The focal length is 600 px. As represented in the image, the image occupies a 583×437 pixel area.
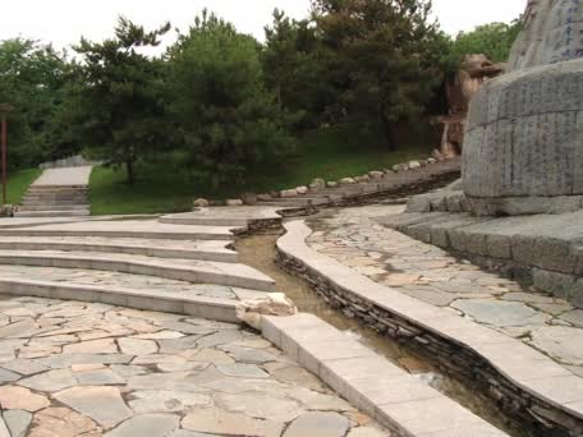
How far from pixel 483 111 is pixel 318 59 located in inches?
599

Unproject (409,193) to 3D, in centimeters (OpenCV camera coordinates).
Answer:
(354, -75, 1817)

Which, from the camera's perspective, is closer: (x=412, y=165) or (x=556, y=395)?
(x=556, y=395)

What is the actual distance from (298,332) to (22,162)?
25328 millimetres

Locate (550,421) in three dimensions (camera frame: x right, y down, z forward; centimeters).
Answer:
(135, 106, 322)

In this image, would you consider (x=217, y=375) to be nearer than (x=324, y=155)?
Yes

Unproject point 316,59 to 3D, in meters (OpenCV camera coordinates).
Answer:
(0.93, -5.98, 22.53)

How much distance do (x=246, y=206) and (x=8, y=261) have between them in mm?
8139

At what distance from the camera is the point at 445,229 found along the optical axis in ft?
26.8

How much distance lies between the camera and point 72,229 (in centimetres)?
1156

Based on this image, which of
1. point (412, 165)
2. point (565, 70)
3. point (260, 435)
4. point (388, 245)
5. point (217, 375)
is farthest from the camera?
point (412, 165)

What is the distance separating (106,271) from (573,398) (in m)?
6.52

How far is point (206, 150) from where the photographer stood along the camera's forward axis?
17.4 meters

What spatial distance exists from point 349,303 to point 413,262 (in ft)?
5.76

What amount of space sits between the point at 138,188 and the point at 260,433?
18.9 metres

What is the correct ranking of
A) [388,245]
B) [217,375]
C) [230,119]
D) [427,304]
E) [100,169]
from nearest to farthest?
[217,375] → [427,304] → [388,245] → [230,119] → [100,169]

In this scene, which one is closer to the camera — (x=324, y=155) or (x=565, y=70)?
(x=565, y=70)

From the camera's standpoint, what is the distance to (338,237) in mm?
9955

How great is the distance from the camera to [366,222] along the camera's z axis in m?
11.6

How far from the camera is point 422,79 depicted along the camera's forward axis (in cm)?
2122

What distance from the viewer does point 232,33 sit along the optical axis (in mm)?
20274

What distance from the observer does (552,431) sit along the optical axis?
3.21 metres

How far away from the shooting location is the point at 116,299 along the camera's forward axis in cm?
632
